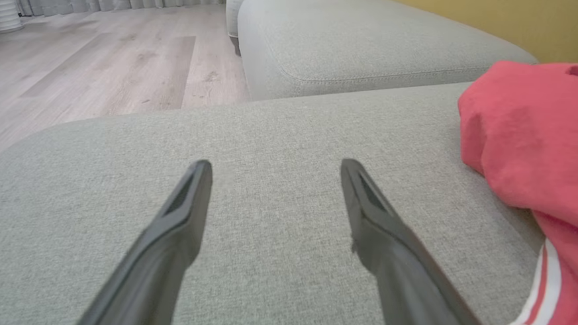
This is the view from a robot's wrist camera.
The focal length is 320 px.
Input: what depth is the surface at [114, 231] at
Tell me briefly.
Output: The distance from the camera to the surface at [114, 231] is 0.215 m.
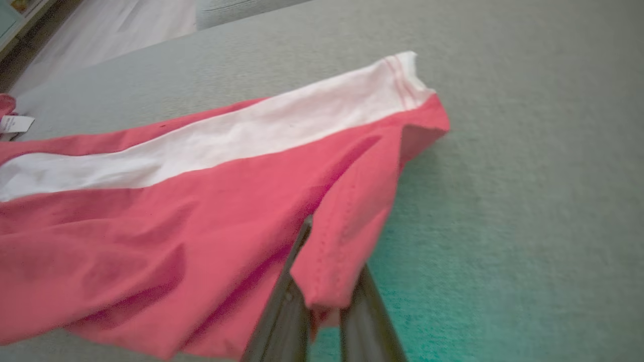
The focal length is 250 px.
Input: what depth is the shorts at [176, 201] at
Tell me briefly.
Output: The distance from the camera to the shorts at [176, 201] is 0.147 m.
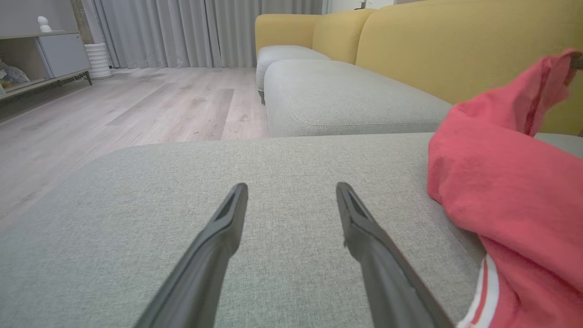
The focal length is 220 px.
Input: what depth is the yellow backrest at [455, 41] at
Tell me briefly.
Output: The distance from the camera to the yellow backrest at [455, 41] is 0.738 m.
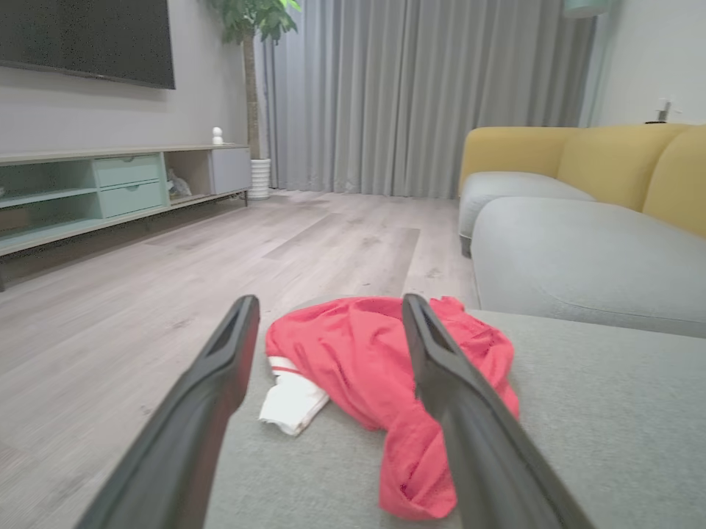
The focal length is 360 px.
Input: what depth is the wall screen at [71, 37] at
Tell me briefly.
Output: The distance from the camera to the wall screen at [71, 37] is 1.685 m.
